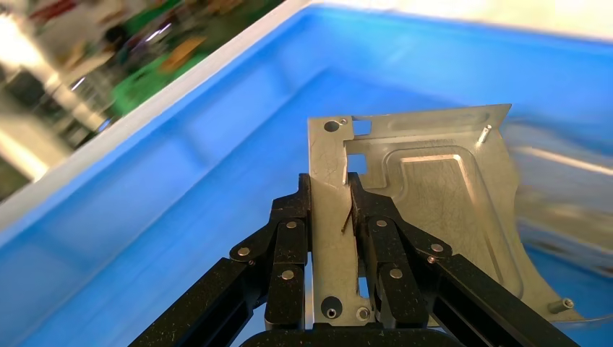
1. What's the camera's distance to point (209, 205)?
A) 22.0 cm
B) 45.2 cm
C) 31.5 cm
C
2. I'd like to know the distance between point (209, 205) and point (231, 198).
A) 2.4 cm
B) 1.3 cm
A
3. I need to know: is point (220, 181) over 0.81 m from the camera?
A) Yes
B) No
B
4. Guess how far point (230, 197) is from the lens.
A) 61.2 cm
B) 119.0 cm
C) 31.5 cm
C
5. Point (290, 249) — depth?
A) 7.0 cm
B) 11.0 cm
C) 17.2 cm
B
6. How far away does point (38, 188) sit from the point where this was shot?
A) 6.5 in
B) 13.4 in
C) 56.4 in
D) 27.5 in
B
